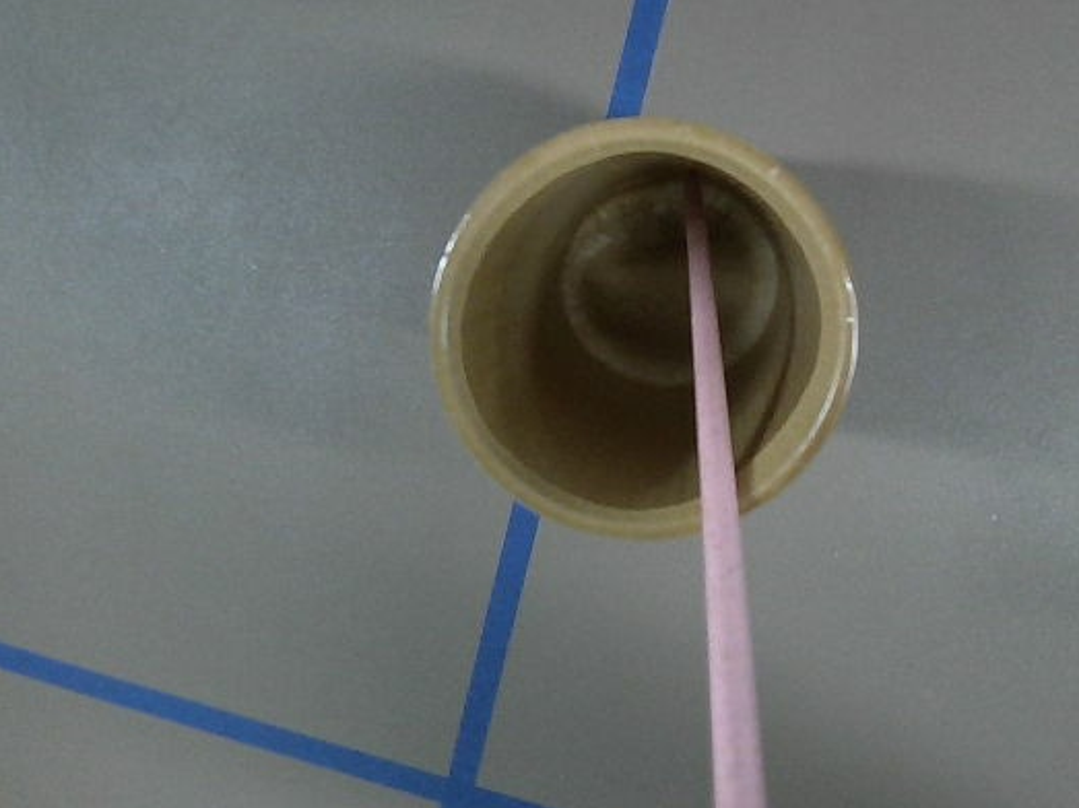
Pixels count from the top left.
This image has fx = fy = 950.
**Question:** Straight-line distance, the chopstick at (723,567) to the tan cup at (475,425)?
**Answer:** They're about 60mm apart.

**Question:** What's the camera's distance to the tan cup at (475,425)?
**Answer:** Its depth is about 188mm.

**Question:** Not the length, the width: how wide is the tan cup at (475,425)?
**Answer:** It measures about 81mm.

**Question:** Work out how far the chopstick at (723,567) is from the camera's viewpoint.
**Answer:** Looks like 158mm.

